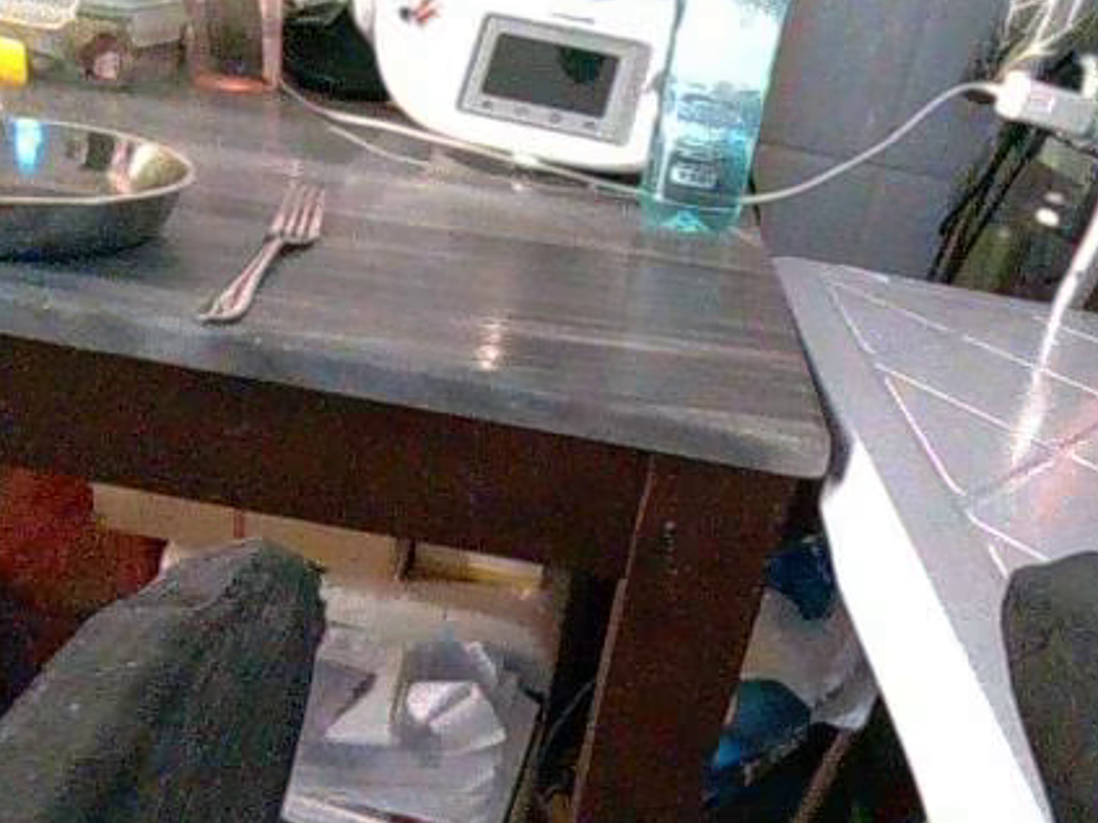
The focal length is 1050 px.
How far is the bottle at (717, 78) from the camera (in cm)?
63.8
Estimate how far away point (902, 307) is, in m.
0.63
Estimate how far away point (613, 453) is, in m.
0.42
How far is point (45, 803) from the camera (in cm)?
6.0
